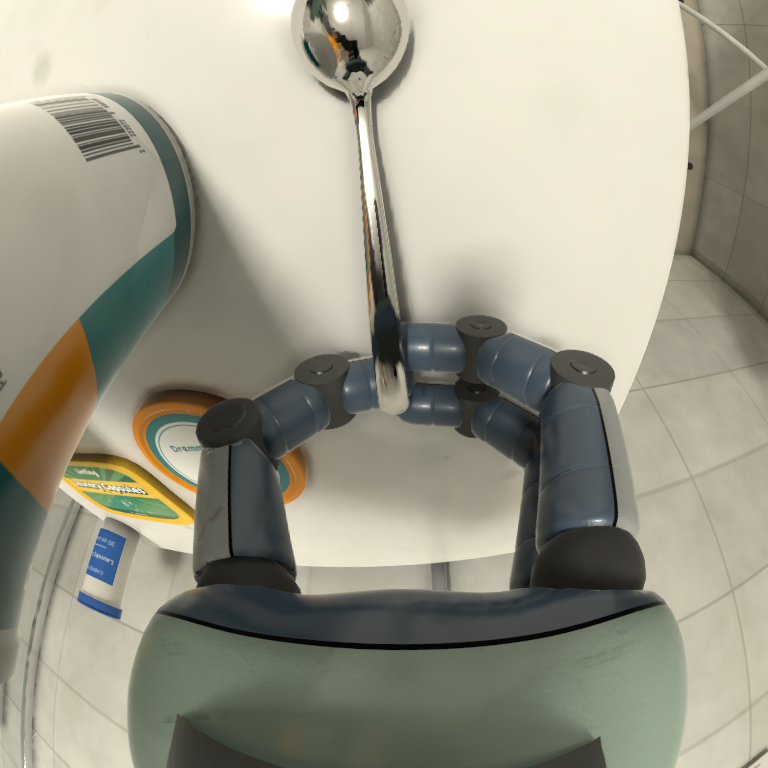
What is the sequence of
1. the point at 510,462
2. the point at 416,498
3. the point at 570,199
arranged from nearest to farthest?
the point at 570,199
the point at 510,462
the point at 416,498

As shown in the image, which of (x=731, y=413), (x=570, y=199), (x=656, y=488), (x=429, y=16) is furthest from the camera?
(x=731, y=413)

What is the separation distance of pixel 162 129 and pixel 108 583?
0.48 m

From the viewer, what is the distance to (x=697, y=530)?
0.29 m

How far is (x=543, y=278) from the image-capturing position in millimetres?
99

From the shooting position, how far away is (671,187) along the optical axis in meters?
0.07

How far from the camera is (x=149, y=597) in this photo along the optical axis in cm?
37.0

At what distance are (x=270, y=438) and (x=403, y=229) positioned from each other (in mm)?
71

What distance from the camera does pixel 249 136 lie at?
2.66 inches

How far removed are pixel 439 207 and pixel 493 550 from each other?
0.33m

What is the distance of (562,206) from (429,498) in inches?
7.21

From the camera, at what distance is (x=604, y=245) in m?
0.09

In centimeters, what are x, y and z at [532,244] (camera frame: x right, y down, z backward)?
(4.7, -4.4, -9.0)

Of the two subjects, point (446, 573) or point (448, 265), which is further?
point (446, 573)

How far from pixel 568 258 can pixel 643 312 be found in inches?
1.91

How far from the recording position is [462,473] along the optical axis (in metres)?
0.18

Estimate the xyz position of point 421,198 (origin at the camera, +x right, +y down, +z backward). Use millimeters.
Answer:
(11, -52, -83)

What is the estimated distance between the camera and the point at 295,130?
68 millimetres

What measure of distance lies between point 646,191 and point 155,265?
0.491ft

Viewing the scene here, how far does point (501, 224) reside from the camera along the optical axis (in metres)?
0.09

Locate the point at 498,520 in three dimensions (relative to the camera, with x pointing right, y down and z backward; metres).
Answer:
(0.093, 0.111, -0.241)

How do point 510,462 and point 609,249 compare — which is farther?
point 510,462

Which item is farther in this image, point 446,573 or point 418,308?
point 446,573
